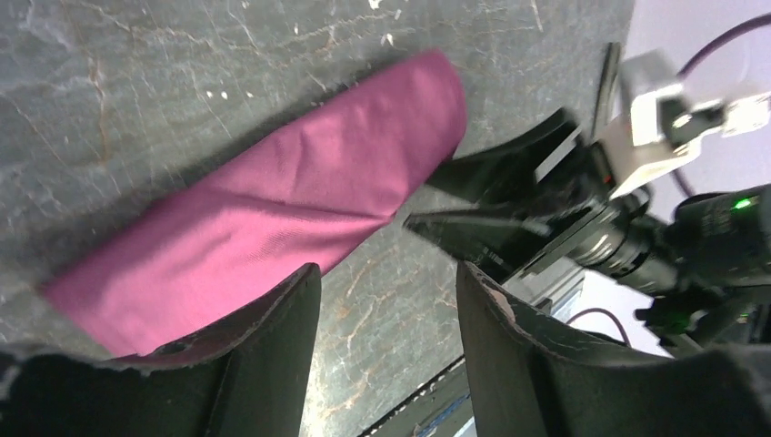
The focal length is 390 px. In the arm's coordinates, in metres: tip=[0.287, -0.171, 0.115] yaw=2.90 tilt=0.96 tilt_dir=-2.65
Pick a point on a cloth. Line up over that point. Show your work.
Cloth: pixel (285, 209)
Where the gripper would land: (262, 220)
Gap right in the image: about 0.015 m
Gap up in the image: about 0.002 m
Image right, in the arm's axes = (cos(yaw), sin(yaw)) = (cos(2.90), sin(2.90)) = (-0.971, 0.239)
Image up, in the arm's axes = (-sin(yaw), cos(yaw)) = (-0.239, -0.971)
Move = gap right * image right + gap up * image up = 0.015 * (-0.971, 0.239) + 0.002 * (-0.239, -0.971) = (-0.015, 0.002) m
New position = tip + move = (0.287, -0.171) + (-0.015, 0.002) = (0.272, -0.169) m
Length of the move = sqrt((-0.015)^2 + 0.002^2) = 0.015 m
Lined up before the move (within 0.02 m)? 0.015 < 0.02, so yes
